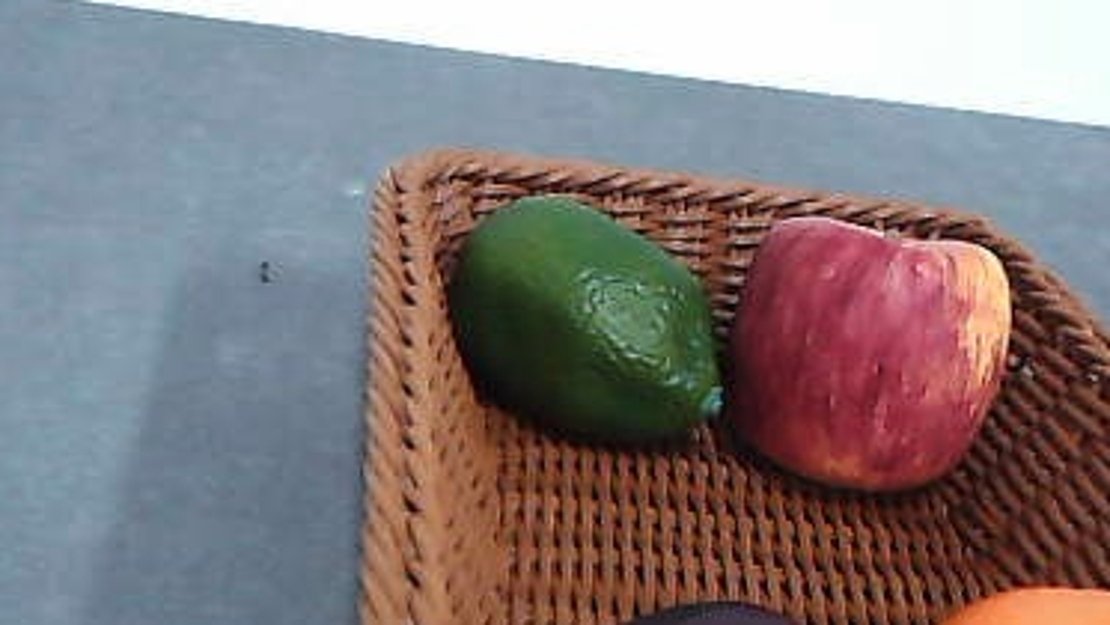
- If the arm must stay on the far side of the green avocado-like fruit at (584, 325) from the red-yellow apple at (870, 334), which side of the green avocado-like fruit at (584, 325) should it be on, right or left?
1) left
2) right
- 1) left
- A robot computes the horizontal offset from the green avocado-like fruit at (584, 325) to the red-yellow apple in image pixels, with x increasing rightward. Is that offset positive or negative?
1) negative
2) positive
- 2) positive
